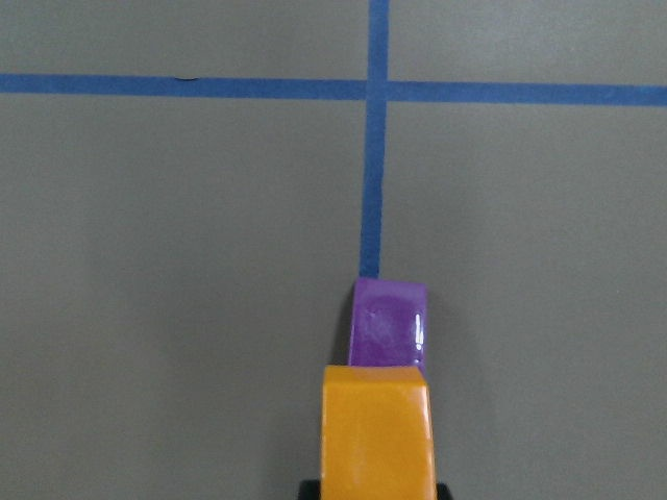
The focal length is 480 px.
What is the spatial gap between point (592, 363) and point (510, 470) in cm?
6.2

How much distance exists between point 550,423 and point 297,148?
0.577 feet

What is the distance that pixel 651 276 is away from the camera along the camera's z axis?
8.76 inches

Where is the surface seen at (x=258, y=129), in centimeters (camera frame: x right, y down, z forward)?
(-3.7, -5.9, 23.8)

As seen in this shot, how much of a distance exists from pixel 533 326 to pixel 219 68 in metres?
0.197

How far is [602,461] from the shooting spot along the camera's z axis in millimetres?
220

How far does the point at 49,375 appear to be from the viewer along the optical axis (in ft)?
0.779

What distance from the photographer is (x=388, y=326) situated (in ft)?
0.659

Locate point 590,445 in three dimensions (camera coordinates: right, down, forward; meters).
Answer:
(0.117, 0.090, 0.220)

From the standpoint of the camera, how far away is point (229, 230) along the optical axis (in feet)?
0.774

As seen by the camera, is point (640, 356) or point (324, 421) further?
point (640, 356)

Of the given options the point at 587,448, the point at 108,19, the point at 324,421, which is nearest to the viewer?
the point at 324,421

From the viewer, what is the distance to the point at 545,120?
229mm

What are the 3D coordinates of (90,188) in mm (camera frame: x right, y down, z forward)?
(-122, -30, 241)

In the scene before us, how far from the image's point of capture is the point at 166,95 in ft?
0.792

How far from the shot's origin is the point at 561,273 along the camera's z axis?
225 mm

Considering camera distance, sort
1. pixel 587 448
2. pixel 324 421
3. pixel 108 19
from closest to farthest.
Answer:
pixel 324 421
pixel 587 448
pixel 108 19

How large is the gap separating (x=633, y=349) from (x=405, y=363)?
0.365ft

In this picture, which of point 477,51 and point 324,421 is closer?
point 324,421

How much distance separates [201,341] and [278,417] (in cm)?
5.2

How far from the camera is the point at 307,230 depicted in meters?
0.234

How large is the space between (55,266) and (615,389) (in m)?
0.275
